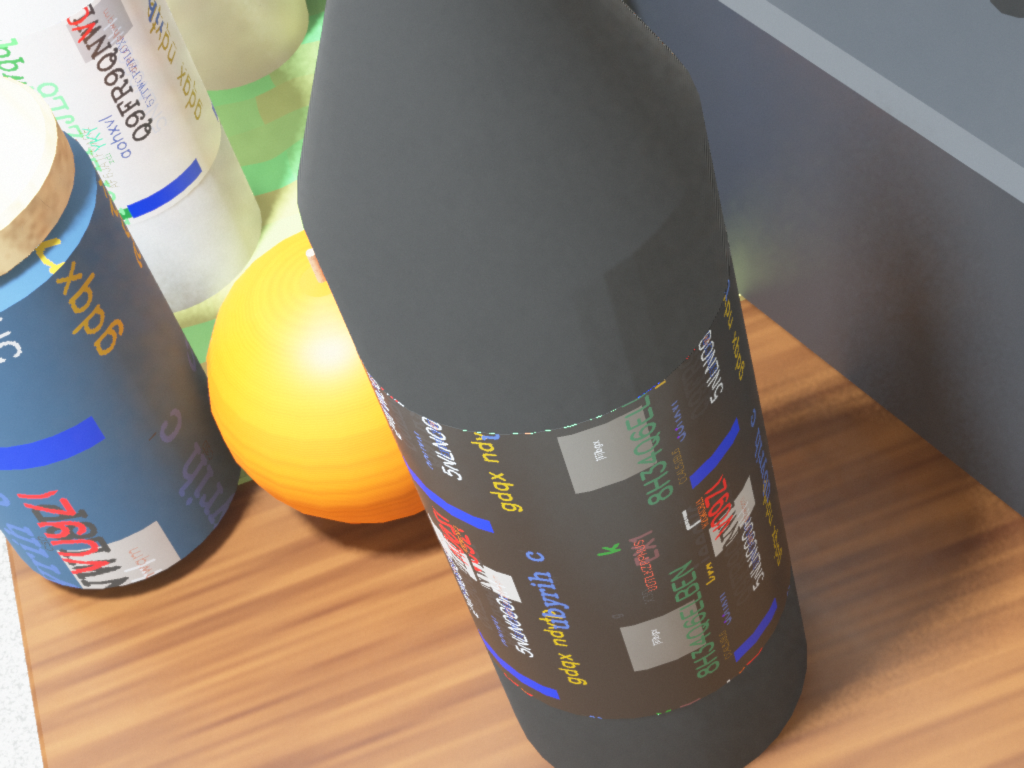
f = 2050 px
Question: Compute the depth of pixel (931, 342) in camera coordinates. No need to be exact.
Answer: 499 mm

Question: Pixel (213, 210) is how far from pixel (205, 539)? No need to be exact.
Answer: 101 mm

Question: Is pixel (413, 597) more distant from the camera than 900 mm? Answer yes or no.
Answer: no

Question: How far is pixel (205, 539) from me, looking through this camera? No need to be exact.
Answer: 571 mm

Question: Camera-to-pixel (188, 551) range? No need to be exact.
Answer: 558 mm

